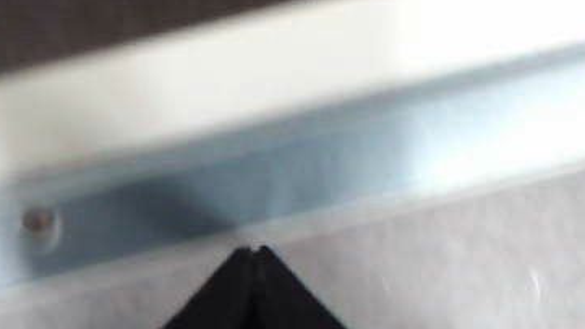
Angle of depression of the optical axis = 71 degrees
